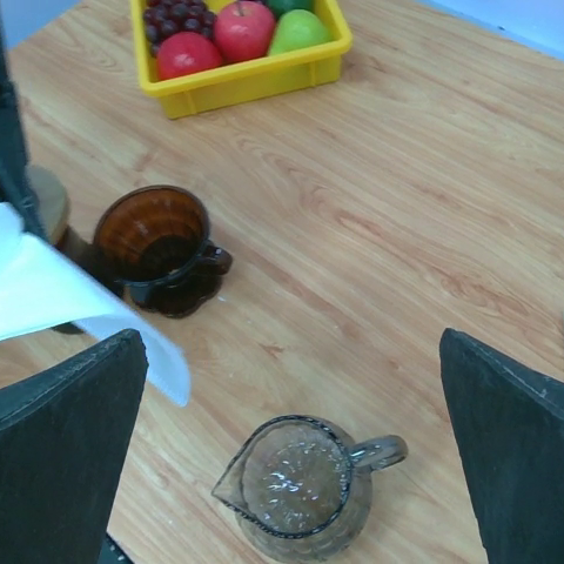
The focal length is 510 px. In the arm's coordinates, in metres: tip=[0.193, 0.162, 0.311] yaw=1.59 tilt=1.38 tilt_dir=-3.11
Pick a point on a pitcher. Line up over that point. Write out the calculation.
Pitcher: at (294, 487)
Where the gripper would land: (308, 459)
Error right in the picture ≈ -0.009 m
Error up in the picture ≈ -0.017 m
Picture right, in the arm's axes = (cos(yaw), sin(yaw)) = (cos(1.59), sin(1.59)) = (-0.019, 1.000)
Picture up, in the arm's axes = (-sin(yaw), cos(yaw)) = (-1.000, -0.019)
Move = error right × picture right + error up × picture up = -0.009 × (-0.019, 1.000) + (-0.017) × (-1.000, -0.019) = (0.017, -0.009) m
Goal = tip + move = (0.193, 0.162) + (0.017, -0.009) = (0.210, 0.153) m
Length of the move = √(0.017² + (-0.009)²) = 0.019 m
Lined up to begin with (within 0.02 m)? 0.019 < 0.02, so yes
